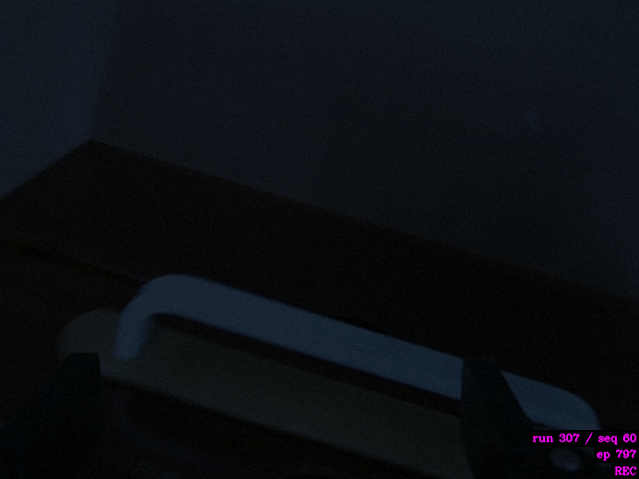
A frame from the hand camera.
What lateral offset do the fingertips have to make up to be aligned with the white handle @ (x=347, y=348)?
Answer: Roughly 0.8 inches to the right for the white handle @ (x=347, y=348).
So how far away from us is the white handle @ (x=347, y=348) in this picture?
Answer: Maybe 7.8 inches.
